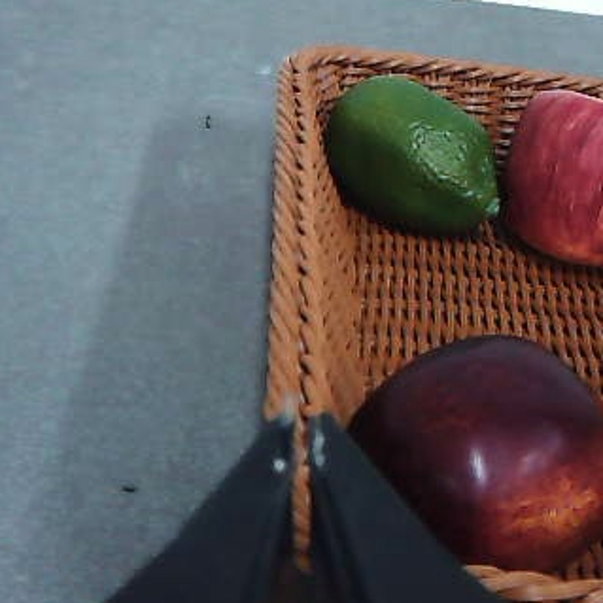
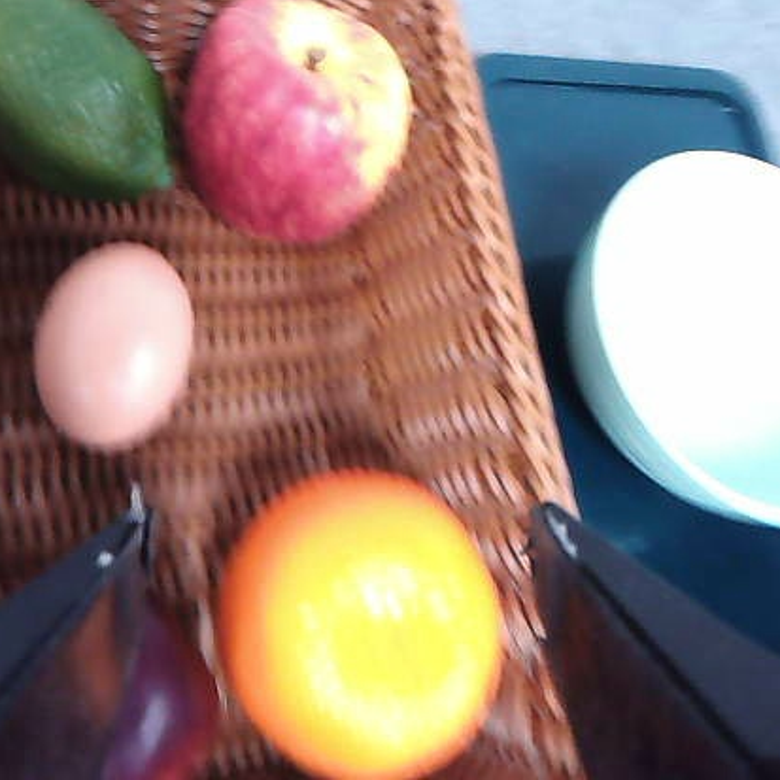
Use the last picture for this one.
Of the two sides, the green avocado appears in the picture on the left.
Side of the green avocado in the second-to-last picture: right.
